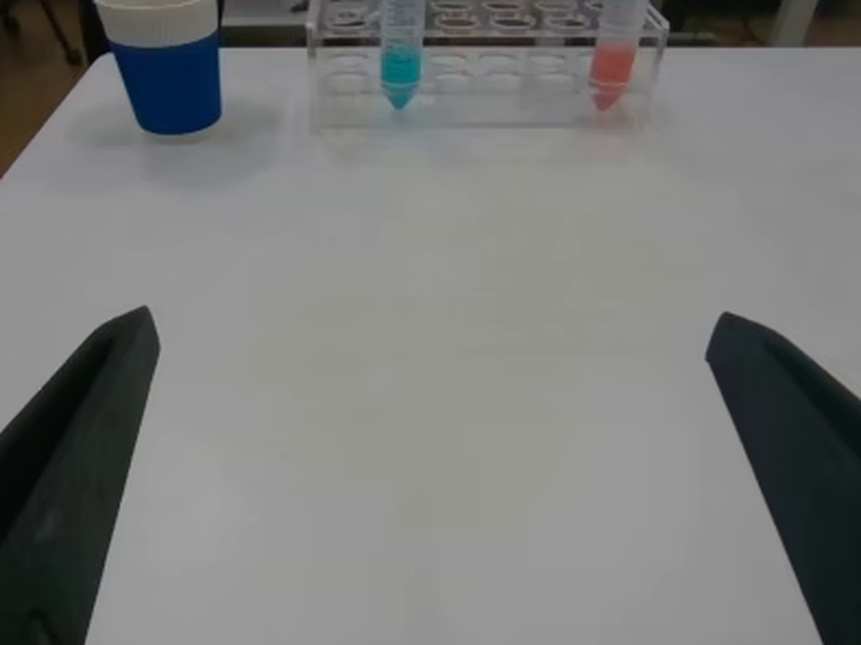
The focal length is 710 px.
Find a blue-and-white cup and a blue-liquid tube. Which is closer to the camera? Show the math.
Blue-and-white cup: at (160, 16), depth ≈ 41.9 cm
Blue-liquid tube: at (397, 57), depth ≈ 47.3 cm
Comparison: 41.9 < 47.3
Closer: blue-and-white cup
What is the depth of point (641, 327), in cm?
34.6
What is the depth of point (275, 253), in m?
0.390
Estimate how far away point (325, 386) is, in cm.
31.6
